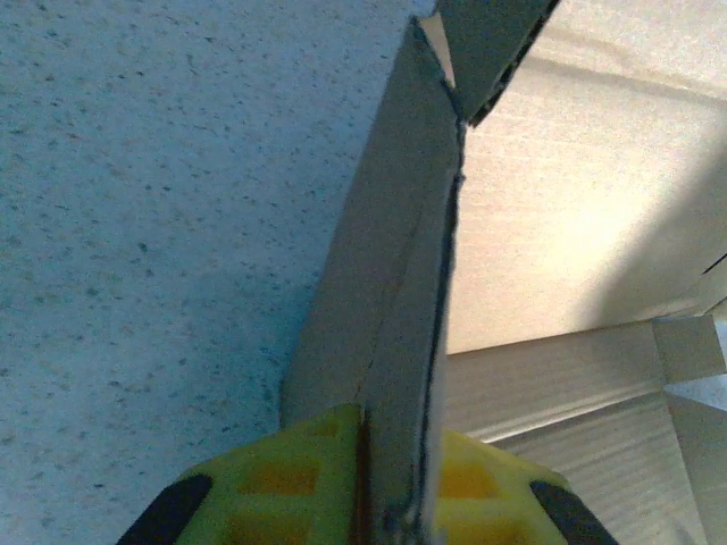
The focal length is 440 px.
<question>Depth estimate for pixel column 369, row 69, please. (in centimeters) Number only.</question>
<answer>28</answer>
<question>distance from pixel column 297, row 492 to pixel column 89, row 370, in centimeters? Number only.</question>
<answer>14</answer>
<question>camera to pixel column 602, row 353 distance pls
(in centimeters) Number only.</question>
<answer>28</answer>
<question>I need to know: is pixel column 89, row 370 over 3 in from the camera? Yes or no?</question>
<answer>yes</answer>
